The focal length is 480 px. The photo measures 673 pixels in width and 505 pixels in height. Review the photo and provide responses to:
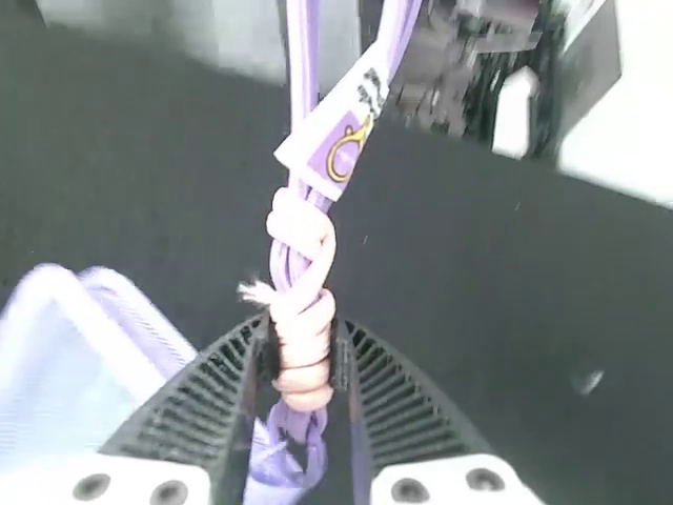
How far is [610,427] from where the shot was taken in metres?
0.31

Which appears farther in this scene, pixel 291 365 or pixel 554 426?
pixel 554 426

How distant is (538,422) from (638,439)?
6.8 centimetres

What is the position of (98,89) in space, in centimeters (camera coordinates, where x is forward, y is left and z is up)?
(39.1, 18.9, 12.8)

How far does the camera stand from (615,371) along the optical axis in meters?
0.33

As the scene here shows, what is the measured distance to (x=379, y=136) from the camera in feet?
1.29

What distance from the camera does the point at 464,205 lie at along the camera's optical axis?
1.223ft

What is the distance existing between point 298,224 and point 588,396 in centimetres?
29.7

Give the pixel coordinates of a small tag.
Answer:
(353, 110)

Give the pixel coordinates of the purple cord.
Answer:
(302, 64)

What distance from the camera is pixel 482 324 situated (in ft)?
1.10

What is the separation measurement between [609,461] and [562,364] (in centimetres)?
6.4

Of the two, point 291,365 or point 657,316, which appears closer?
point 291,365

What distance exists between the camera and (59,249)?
0.33 metres

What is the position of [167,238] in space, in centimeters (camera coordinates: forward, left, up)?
(34.3, 11.6, 0.6)

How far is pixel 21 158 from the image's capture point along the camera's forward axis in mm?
360

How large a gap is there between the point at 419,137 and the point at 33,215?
0.30 m

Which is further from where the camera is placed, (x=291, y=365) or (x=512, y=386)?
(x=512, y=386)

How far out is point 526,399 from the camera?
0.32 m
